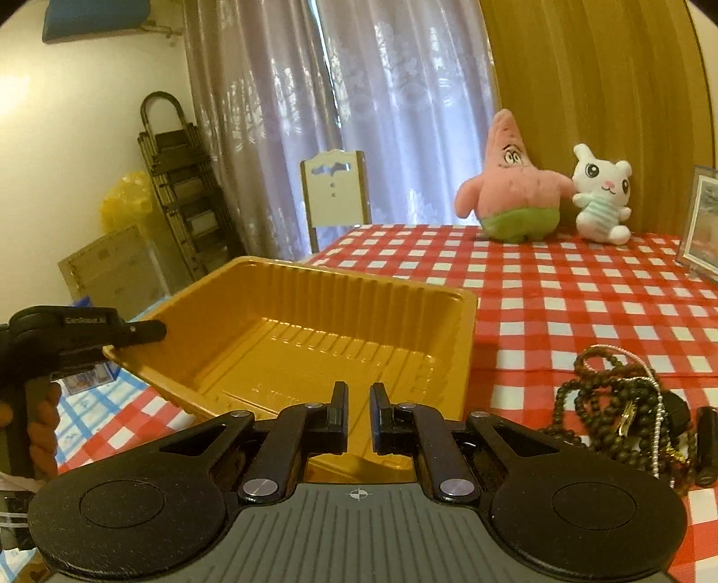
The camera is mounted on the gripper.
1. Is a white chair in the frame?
Yes
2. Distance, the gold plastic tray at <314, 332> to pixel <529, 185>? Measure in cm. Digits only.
42.3
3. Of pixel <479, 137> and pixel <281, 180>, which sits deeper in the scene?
pixel <281, 180>
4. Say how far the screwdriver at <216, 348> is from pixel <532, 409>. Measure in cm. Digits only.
Screwdriver not found
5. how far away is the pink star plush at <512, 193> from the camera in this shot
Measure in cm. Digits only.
49.2
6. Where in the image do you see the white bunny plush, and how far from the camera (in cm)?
<601, 197>, 44.3 cm
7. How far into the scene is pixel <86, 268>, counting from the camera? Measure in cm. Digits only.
107.2
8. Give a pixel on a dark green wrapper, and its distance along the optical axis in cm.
No dark green wrapper visible
